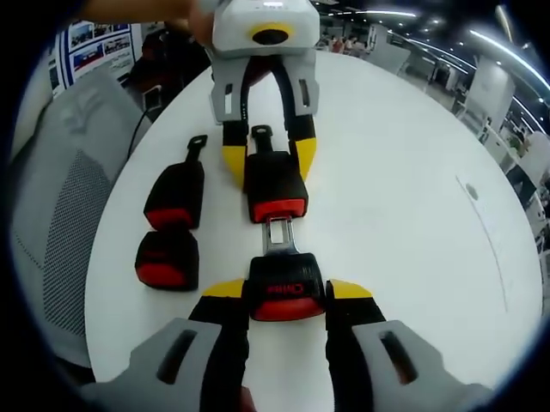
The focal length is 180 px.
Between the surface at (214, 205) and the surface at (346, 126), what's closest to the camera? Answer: surface at (214, 205)
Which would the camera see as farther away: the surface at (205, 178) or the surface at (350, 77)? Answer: surface at (350, 77)
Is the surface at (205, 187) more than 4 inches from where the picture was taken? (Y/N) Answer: Y
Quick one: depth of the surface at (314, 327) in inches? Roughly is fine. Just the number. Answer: 4
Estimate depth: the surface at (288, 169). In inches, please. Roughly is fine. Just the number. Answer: 6
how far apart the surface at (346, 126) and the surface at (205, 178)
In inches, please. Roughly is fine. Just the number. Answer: 10
